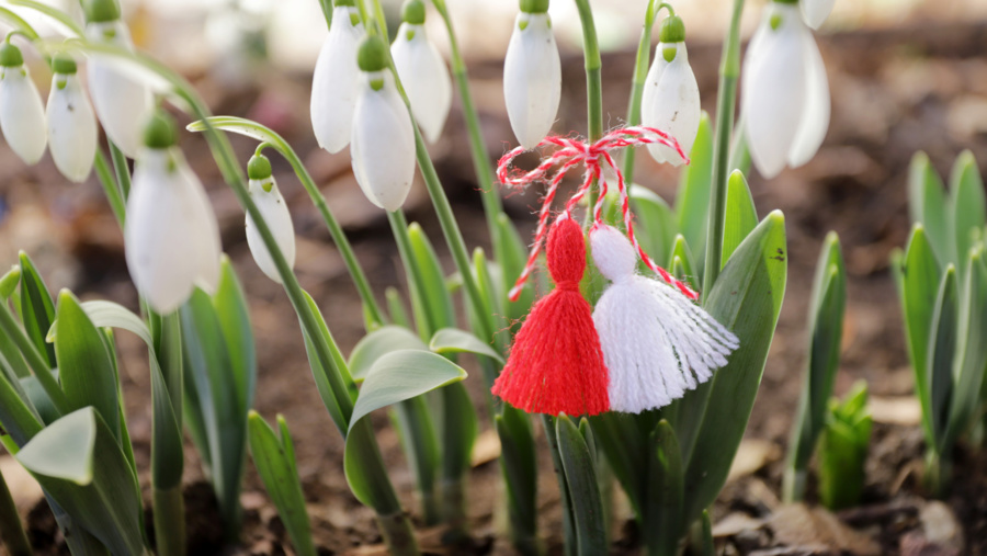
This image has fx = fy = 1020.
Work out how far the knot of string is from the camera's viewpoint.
Its depth is about 19.9 cm.

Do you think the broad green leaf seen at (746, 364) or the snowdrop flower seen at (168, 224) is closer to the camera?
Closer: the snowdrop flower

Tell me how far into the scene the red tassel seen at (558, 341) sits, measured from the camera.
Roughly 19.3 cm from the viewpoint.

